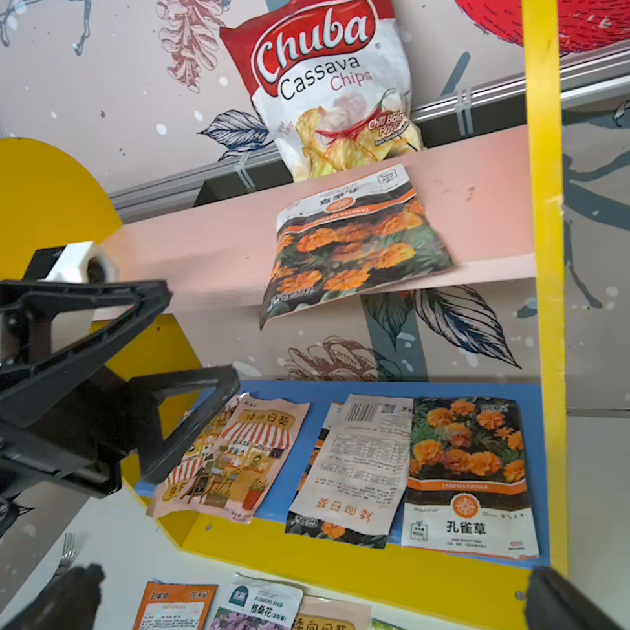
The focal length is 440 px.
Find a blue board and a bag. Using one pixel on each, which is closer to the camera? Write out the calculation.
Blue board: at (318, 393), depth ≈ 59.9 cm
Bag: at (318, 56), depth ≈ 43.4 cm
Comparison: 43.4 < 59.9
Closer to the camera: bag
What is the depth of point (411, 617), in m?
0.49
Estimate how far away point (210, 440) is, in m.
0.59
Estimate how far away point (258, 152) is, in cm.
56.5
